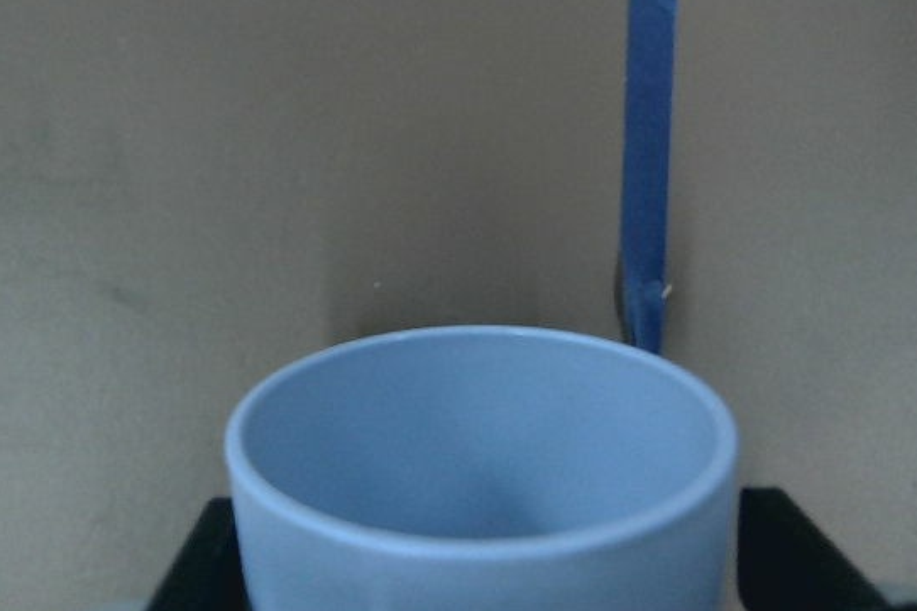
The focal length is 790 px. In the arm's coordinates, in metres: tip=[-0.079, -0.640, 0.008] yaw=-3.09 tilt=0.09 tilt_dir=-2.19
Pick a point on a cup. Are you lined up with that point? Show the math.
Cup: pixel (471, 476)
Going straight down, the gripper lands at: (489, 506)
Error right in the picture ~ -0.004 m
Error up in the picture ~ 0.006 m
Picture right, in the arm's axes = (cos(yaw), sin(yaw)) = (cos(-3.09), sin(-3.09)) = (-0.999, -0.052)
Picture up, in the arm's axes = (-sin(yaw), cos(yaw)) = (0.052, -0.999)
Move = error right * picture right + error up * picture up = -0.004 * (-0.999, -0.052) + 0.006 * (0.052, -0.999) = (0.004, -0.006) m
New position = tip + move = (-0.079, -0.640) + (0.004, -0.006) = (-0.075, -0.646) m
Distance to move = sqrt(0.004**2 + (-0.006)**2) = 0.007 m
Lined up (within 0.02 m)? 0.007 < 0.02, so yes
